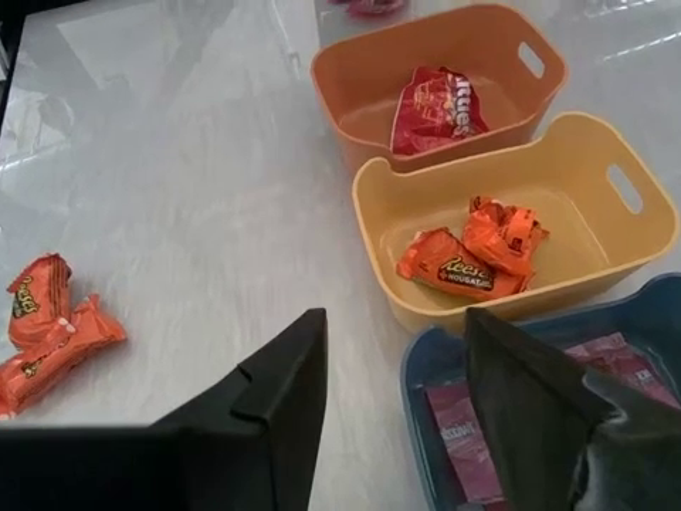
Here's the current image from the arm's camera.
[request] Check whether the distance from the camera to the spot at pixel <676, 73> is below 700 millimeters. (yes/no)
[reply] yes
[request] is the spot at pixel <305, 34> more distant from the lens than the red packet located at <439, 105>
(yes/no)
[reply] yes
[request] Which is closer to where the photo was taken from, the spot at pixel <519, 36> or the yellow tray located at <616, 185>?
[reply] The nearer one is the yellow tray located at <616, 185>.
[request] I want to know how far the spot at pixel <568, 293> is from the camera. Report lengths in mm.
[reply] 219 millimeters, roughly.
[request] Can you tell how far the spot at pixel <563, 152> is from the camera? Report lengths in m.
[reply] It's 0.280 meters away.
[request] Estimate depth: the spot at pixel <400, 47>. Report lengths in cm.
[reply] I'd estimate 33.5 centimeters.
